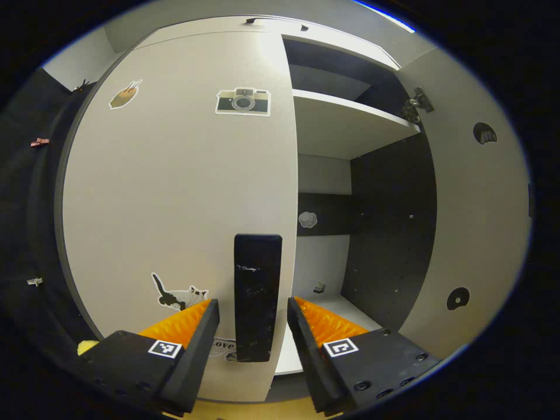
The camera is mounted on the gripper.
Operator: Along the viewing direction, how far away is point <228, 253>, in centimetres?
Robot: 14.3
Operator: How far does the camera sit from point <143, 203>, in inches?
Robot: 5.0
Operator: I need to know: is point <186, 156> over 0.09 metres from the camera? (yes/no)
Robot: yes
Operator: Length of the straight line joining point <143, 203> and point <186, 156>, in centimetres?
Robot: 6.0
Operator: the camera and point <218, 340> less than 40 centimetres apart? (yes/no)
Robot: yes
